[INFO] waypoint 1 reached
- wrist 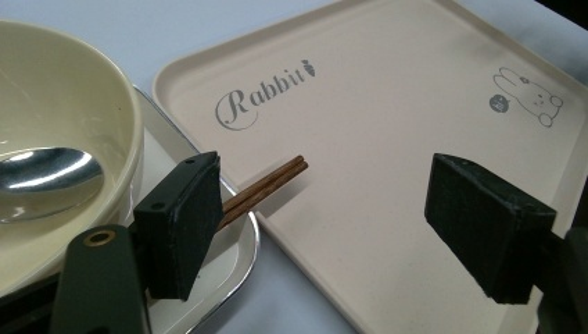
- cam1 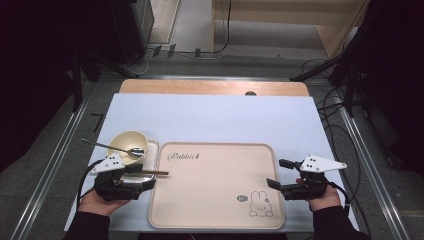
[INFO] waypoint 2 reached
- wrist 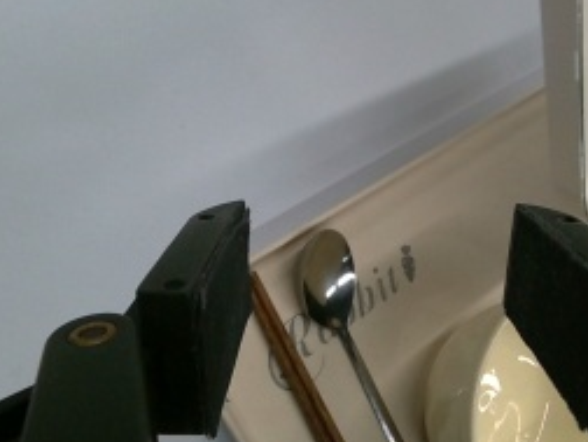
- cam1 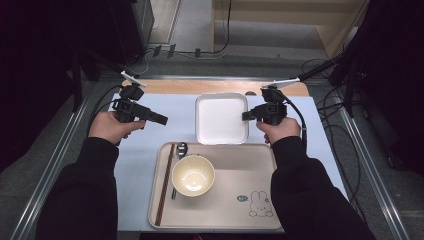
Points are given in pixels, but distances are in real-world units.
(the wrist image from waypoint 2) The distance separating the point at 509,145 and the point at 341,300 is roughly 6 in.
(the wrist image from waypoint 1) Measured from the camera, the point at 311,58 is 10 in away.
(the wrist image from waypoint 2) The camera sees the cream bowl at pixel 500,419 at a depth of 11 in.
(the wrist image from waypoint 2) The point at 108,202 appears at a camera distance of 9 in.
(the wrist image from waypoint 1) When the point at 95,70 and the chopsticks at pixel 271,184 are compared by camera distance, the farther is the chopsticks at pixel 271,184.
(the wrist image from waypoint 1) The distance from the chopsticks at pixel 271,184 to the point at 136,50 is 6 in.
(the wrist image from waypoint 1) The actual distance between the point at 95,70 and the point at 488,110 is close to 12 in.
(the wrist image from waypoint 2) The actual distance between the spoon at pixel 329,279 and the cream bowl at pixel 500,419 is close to 5 in.
